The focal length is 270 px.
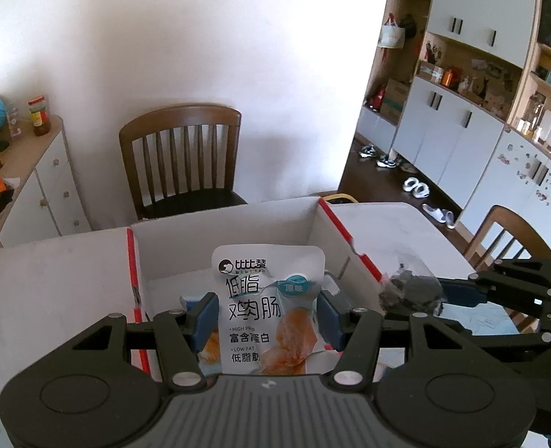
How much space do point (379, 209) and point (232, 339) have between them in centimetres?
55.0

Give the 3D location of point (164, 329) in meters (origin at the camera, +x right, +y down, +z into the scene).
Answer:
(-0.038, 0.036, 0.084)

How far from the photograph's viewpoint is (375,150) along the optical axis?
2651mm

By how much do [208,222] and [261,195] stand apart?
100.5 cm

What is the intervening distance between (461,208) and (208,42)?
213.6cm

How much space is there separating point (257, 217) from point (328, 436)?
35.5 centimetres

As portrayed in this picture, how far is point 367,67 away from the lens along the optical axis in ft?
3.449

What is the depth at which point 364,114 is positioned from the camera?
2766 mm

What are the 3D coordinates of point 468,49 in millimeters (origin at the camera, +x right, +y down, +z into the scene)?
(1633, -1485, 1531)

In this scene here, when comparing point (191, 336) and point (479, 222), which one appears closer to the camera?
point (191, 336)

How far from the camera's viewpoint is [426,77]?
6.252 ft

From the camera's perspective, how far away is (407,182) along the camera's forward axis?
2.267 metres

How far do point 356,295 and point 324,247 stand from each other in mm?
97

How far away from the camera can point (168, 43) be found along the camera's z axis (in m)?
0.742

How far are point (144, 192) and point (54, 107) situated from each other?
20.33 inches

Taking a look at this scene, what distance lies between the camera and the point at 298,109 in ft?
3.628

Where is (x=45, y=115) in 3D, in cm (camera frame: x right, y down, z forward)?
(-78.9, -38.4, 64.4)

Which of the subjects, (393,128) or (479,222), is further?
(393,128)

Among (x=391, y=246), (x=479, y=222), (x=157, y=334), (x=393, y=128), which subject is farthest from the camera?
(x=393, y=128)

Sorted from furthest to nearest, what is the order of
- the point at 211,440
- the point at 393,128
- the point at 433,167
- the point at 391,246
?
the point at 393,128
the point at 433,167
the point at 391,246
the point at 211,440

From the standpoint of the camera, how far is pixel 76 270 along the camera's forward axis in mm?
361

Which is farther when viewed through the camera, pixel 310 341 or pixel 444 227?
pixel 444 227

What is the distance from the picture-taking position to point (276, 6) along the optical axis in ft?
2.521
